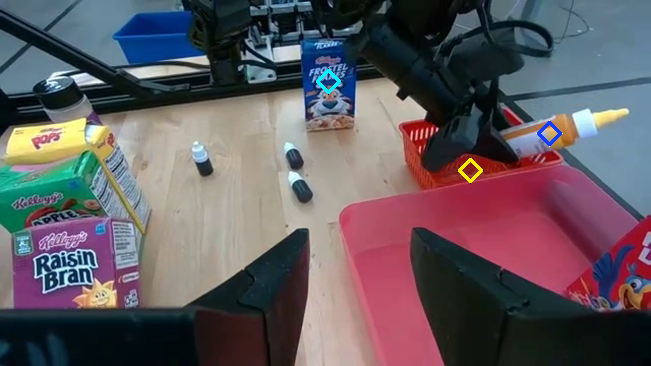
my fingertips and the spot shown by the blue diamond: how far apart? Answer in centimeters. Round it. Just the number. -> 31
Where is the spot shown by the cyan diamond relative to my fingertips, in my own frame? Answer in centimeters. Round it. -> 1 left, 3 up and 37 forward
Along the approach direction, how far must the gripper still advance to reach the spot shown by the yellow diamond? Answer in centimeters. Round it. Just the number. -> 29
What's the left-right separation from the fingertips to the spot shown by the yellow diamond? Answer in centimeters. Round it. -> 17 right
